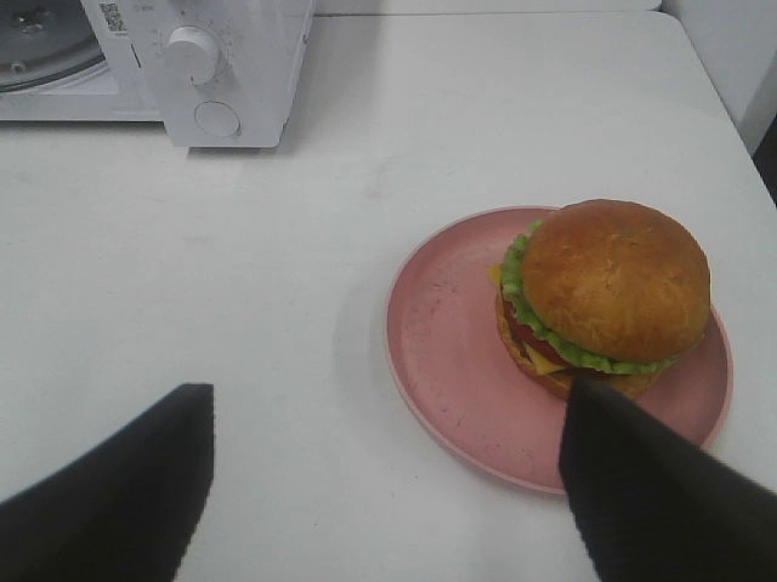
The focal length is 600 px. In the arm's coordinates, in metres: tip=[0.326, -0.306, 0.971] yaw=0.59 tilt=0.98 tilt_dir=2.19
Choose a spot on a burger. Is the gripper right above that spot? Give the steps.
Burger: at (613, 285)
Going straight down, the gripper lands: below the picture
Error right in the picture: about 0.114 m
Error up in the picture: about 0.127 m
Picture right, in the arm's axes = (cos(yaw), sin(yaw)) = (cos(0.59), sin(0.59)) = (0.831, 0.556)
Picture up, in the arm's axes = (-sin(yaw), cos(yaw)) = (-0.556, 0.831)
Move = error right * picture right + error up * picture up = 0.114 * (0.831, 0.556) + 0.127 * (-0.556, 0.831) = (0.024, 0.169) m
Goal = tip + move = (0.326, -0.306) + (0.024, 0.169) = (0.350, -0.137) m
Length of the move = sqrt(0.024^2 + 0.169^2) = 0.171 m
Lined up (within 0.02 m)? 0.171 >= 0.02, so no
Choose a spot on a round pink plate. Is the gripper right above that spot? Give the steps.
Round pink plate: at (449, 352)
Going straight down, the gripper lands: below the picture
Error right in the picture: about 0.037 m
Error up in the picture: about 0.138 m
Picture right, in the arm's axes = (cos(yaw), sin(yaw)) = (cos(0.59), sin(0.59)) = (0.831, 0.556)
Picture up, in the arm's axes = (-sin(yaw), cos(yaw)) = (-0.556, 0.831)
Move = error right * picture right + error up * picture up = 0.037 * (0.831, 0.556) + 0.138 * (-0.556, 0.831) = (-0.046, 0.135) m
Goal = tip + move = (0.326, -0.306) + (-0.046, 0.135) = (0.280, -0.171) m
Length of the move = sqrt((-0.046)^2 + 0.135^2) = 0.143 m
Lined up (within 0.02 m)? 0.143 >= 0.02, so no
